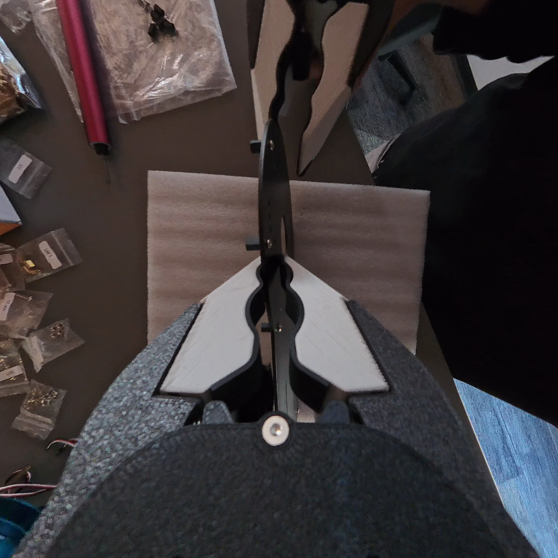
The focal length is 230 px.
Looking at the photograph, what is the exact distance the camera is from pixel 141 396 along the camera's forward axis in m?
0.062

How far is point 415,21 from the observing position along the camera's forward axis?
2.657 feet

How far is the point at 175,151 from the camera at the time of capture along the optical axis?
0.819 ft

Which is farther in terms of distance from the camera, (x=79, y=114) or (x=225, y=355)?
(x=79, y=114)

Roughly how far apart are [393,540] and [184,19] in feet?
1.249

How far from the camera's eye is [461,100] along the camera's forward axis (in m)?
1.278

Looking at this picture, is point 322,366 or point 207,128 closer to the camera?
point 322,366

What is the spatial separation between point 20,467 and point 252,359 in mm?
414

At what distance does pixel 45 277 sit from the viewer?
258mm

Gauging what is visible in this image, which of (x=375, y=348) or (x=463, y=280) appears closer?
(x=375, y=348)

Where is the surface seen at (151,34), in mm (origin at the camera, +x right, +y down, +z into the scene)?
(-127, -245, 234)

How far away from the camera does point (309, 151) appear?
0.181 meters

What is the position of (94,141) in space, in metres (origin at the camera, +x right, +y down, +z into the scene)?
(-0.181, -0.135, 0.230)

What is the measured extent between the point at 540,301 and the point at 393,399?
0.233m

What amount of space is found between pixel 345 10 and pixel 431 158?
7.84 inches

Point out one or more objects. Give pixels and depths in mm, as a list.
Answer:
- white foam sheet (196, 226): 256 mm
- black round plate (273, 196): 139 mm
- red-handled screwdriver (83, 69): 224 mm

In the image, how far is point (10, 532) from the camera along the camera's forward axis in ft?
0.711

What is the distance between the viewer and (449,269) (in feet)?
0.879
